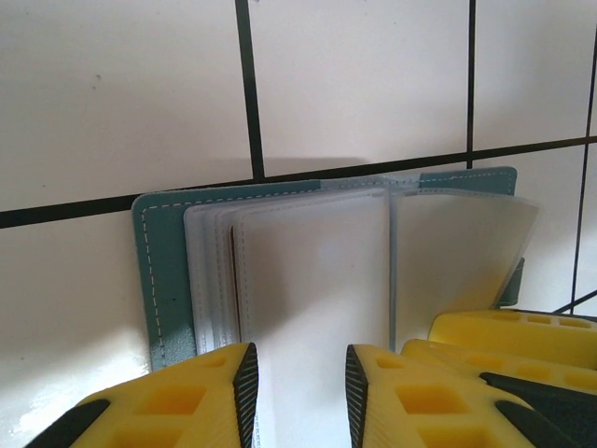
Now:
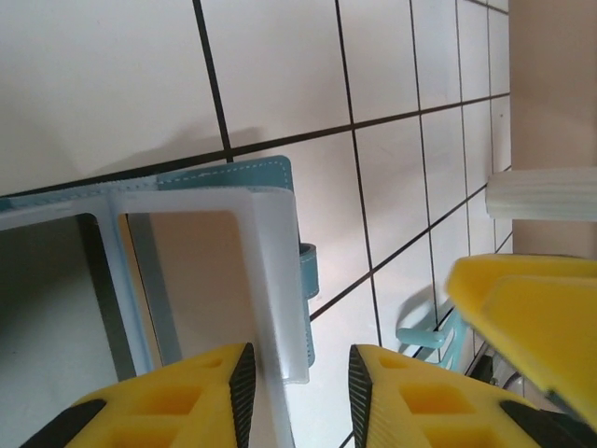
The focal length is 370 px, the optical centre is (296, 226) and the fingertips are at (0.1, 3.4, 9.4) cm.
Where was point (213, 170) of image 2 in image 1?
[459, 174]
